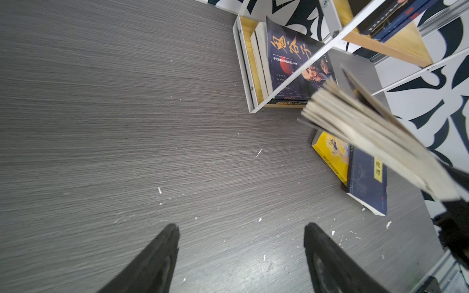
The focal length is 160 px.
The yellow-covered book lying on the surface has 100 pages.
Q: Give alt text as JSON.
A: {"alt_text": "A wrist camera view of a dark wood-grain surface with books, a white-framed rack and a black and white patterned backdrop."}
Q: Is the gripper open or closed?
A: Open
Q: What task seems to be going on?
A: Putting books on a rack
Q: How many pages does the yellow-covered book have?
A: 100 pages
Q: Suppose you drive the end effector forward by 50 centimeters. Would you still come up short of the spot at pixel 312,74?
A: No.
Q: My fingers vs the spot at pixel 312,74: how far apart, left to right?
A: Right 16.6 centimeters.
